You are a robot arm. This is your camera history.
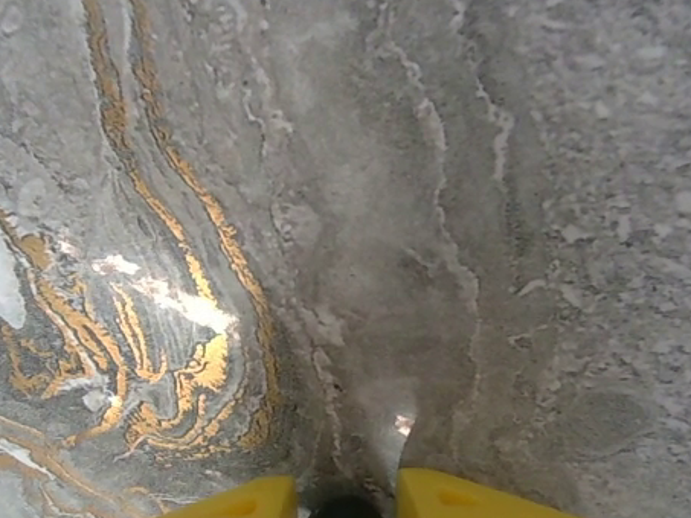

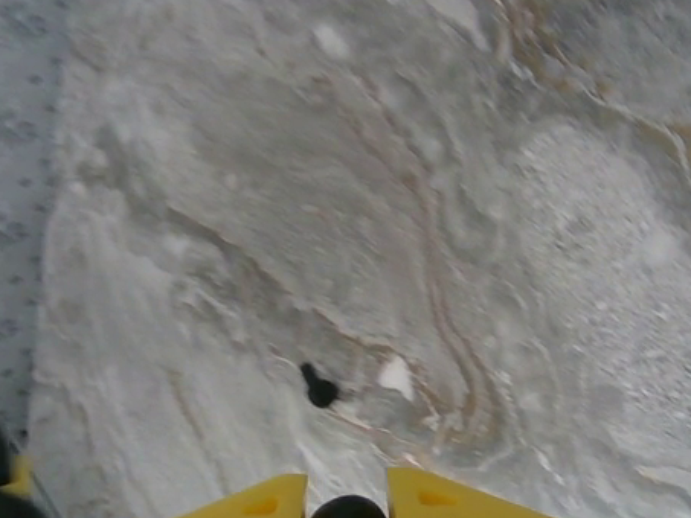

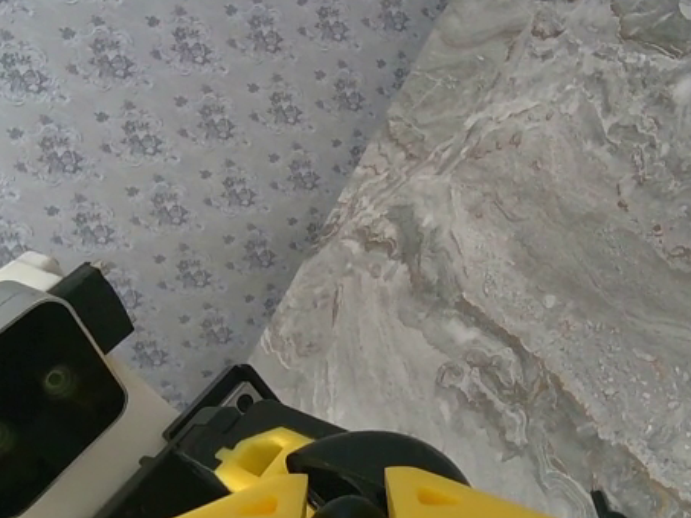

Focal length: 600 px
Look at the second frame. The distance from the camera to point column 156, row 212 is 46.2 centimetres.
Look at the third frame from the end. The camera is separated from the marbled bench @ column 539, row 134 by 7.1 centimetres.
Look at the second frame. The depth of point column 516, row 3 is 23.9 centimetres.
